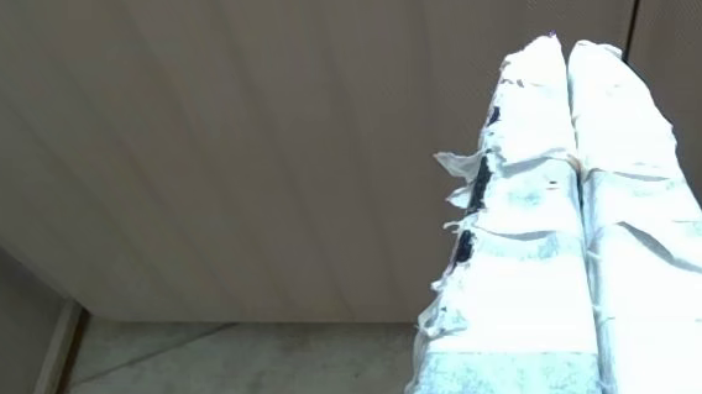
### I'd like to know which is nearer the camera: the spot at pixel (430, 192) or the spot at pixel (260, 273). Answer in JSON.
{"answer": "spot at pixel (430, 192)"}

### Where along the depth axis is the spot at pixel (335, 387), counting from the camera? In cm, please. Answer in JSON.
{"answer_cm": 76.3}

### How far does the camera sit from the spot at pixel (67, 388)? In cm, please. Answer in JSON.
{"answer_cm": 80.6}

### What distance is the spot at pixel (235, 356) from the camera at? In cm, please. Answer in JSON.
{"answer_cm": 79.3}

### Can you see whether the spot at pixel (45, 369) or the spot at pixel (417, 111) is farther from the camera? Answer in JSON.
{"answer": "spot at pixel (45, 369)"}

### I'm wondering how far the spot at pixel (235, 356) is from the spot at pixel (417, 111). In cm, please. Answer in JSON.
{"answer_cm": 43.5}

